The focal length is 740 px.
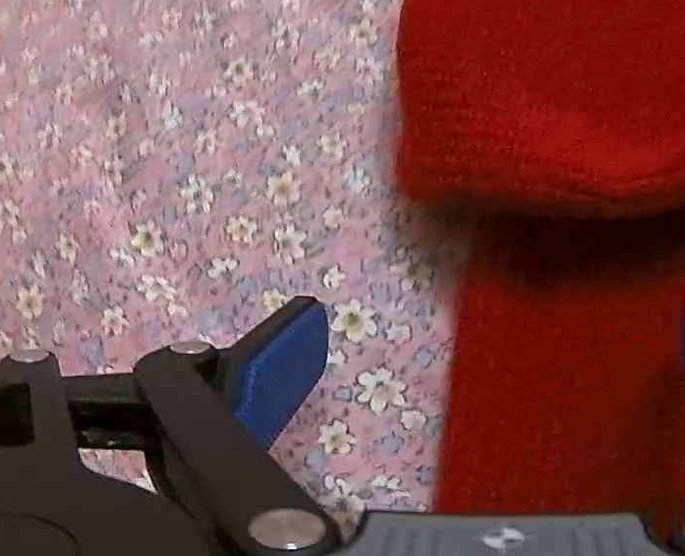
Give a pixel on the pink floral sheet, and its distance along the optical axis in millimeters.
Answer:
(113, 13), 272 millimeters

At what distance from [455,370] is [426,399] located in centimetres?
1.4

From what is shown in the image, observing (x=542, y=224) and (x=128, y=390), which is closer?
(x=128, y=390)

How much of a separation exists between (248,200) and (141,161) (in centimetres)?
4.3

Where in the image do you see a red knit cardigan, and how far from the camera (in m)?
(656,34), 0.175 m

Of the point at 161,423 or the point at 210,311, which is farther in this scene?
the point at 210,311

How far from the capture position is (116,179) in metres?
0.23

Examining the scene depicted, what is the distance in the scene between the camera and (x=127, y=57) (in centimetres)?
25.6

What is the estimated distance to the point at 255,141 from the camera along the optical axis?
0.745 ft

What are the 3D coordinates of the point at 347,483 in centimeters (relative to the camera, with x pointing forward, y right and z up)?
(17.6, 0.0, -5.1)

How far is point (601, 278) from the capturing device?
175 millimetres

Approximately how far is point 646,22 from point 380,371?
0.12 metres

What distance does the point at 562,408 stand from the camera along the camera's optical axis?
0.16 meters

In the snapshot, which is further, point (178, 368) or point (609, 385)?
point (609, 385)

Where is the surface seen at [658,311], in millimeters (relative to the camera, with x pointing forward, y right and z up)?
(169, 76, -10)

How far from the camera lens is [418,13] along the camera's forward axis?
19.0 cm

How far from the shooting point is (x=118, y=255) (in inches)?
8.44

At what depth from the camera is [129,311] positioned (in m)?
0.20

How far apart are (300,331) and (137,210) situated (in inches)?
4.14
